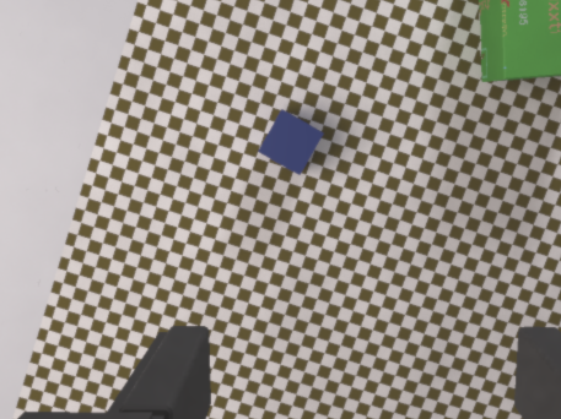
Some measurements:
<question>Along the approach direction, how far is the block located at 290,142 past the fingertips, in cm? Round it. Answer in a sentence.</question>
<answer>The block located at 290,142 lies ahead of the gripper tips, along the gripper axis, by 24 cm.</answer>
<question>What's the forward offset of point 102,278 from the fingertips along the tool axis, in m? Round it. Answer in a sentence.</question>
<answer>Along where the gripper points, the separation between its tips and point 102,278 is 0.26 m.</answer>
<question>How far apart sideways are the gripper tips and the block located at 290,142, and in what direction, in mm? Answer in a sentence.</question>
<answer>Taken left-right from the claw, the block located at 290,142 is located 25 mm to the left.</answer>
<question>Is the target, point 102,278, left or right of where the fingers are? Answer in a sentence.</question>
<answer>From the hand's current position, point 102,278 is to the left.</answer>
